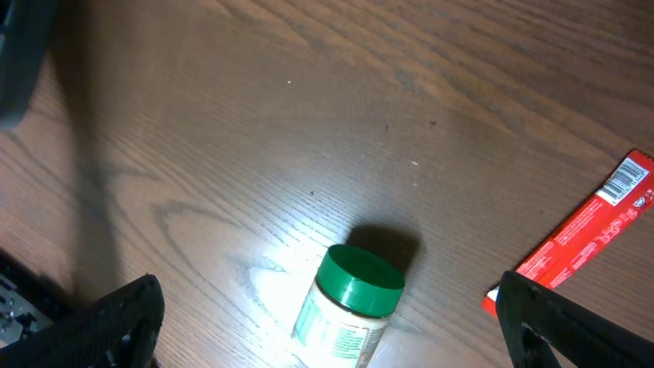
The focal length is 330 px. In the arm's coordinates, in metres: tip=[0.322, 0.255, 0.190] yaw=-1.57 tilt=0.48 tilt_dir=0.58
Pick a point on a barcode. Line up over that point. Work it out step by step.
Barcode: pixel (627, 175)
Going straight down, the gripper lands at: (388, 217)
Offset right in the picture ≈ 0.166 m
Offset up in the picture ≈ 0.038 m
Picture right, in the arm's axes = (cos(yaw), sin(yaw)) = (cos(-1.57), sin(-1.57)) = (0.001, -1.000)
Picture up, in the arm's axes = (-sin(yaw), cos(yaw)) = (1.000, 0.001)
Move = offset right × picture right + offset up × picture up = 0.166 × (0.001, -1.000) + 0.038 × (1.000, 0.001) = (0.038, -0.166) m
Target = tip + move = (0.322, 0.255) + (0.038, -0.166) = (0.360, 0.089) m
Length of the move = √(0.038² + (-0.166)²) = 0.170 m
Lined up before the move (within 0.02 m)? 0.170 ≥ 0.02, so no
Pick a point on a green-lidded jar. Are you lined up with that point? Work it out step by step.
Green-lidded jar: pixel (355, 291)
Going straight down, the gripper lands at: (388, 217)
Offset right in the picture ≈ -0.017 m
Offset up in the picture ≈ -0.045 m
Picture right, in the arm's axes = (cos(yaw), sin(yaw)) = (cos(-1.57), sin(-1.57)) = (0.001, -1.000)
Picture up, in the arm's axes = (-sin(yaw), cos(yaw)) = (1.000, 0.001)
Move = offset right × picture right + offset up × picture up = -0.017 × (0.001, -1.000) + (-0.045) × (1.000, 0.001) = (-0.045, 0.017) m
Target = tip + move = (0.322, 0.255) + (-0.045, 0.017) = (0.277, 0.272) m
Length of the move = √((-0.045)² + 0.017²) = 0.048 m
Lined up (within 0.02 m)? 0.048 ≥ 0.02, so no
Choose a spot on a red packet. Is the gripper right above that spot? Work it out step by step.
Red packet: pixel (623, 198)
Going straight down, the gripper lands at: (388, 217)
Offset right in the picture ≈ 0.163 m
Offset up in the picture ≈ 0.022 m
Picture right, in the arm's axes = (cos(yaw), sin(yaw)) = (cos(-1.57), sin(-1.57)) = (0.001, -1.000)
Picture up, in the arm's axes = (-sin(yaw), cos(yaw)) = (1.000, 0.001)
Move = offset right × picture right + offset up × picture up = 0.163 × (0.001, -1.000) + 0.022 × (1.000, 0.001) = (0.022, -0.163) m
Target = tip + move = (0.322, 0.255) + (0.022, -0.163) = (0.344, 0.092) m
Length of the move = √(0.022² + (-0.163)²) = 0.164 m
Lined up (within 0.02 m)? 0.164 ≥ 0.02, so no
